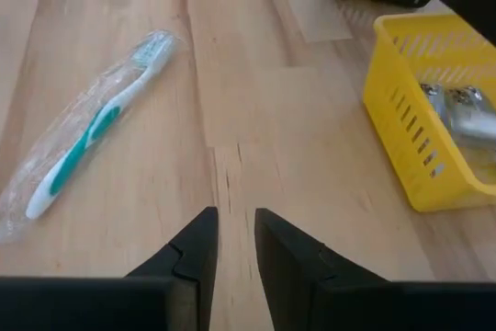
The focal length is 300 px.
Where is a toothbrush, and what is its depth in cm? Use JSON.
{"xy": [152, 56], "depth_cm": 22.3}
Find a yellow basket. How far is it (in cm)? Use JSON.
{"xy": [431, 50], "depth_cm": 18.8}
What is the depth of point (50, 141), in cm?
19.9
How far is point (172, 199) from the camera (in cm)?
17.9
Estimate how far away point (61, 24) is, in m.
0.261
